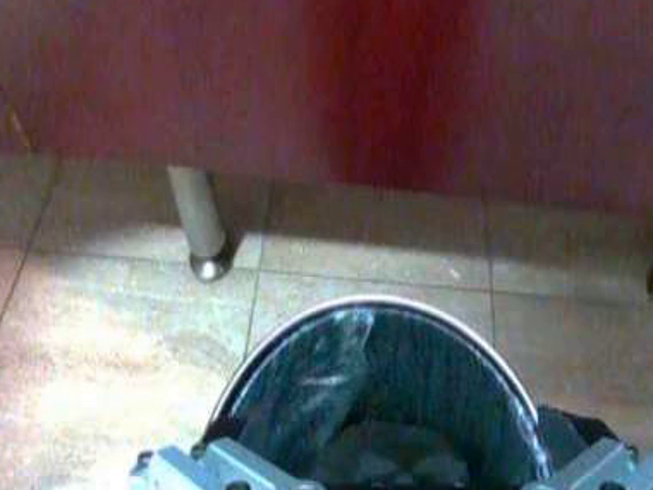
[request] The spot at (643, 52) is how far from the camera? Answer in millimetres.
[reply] 396 mm
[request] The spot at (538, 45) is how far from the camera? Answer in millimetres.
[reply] 404 mm
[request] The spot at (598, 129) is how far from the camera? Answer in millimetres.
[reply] 450 mm
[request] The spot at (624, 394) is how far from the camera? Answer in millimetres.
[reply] 633 mm
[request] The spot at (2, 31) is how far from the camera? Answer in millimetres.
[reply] 450 mm
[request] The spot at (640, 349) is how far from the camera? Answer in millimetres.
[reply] 659 mm
